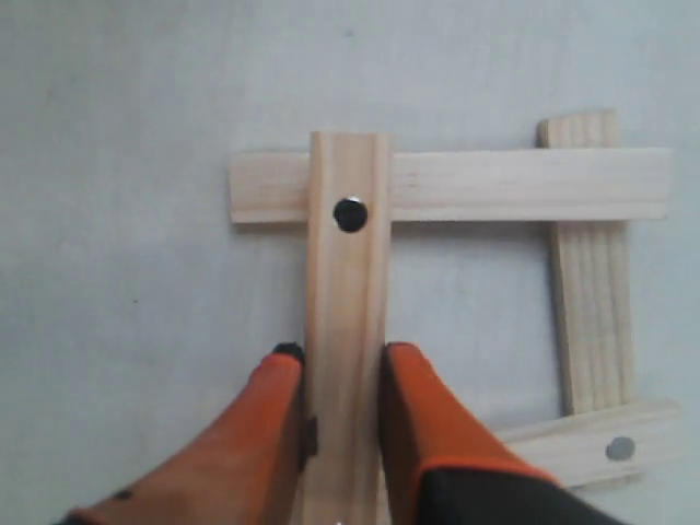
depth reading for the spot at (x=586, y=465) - 15.0 cm
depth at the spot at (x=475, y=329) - 15.4 cm
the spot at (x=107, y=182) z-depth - 13.6 cm
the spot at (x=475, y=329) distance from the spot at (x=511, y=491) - 8.9 cm
